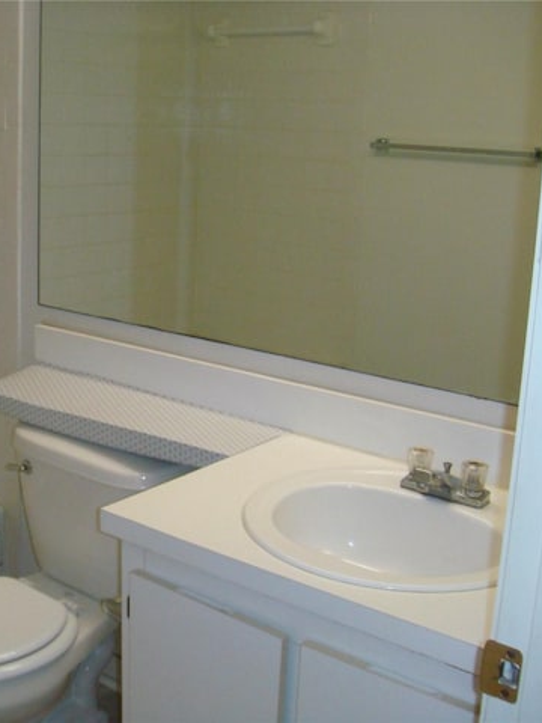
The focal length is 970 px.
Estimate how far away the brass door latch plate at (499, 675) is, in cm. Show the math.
Endpoints: (503, 644), (495, 697)
Actual span ≈ 4.4 cm
Span in the image = sqrt((503 - 495)^2 + (697 - 644)^2) = 54 px
Distance from the camera = focal length * actual span / span in the image = 970 * 4.4 / 54 = 79.0 cm
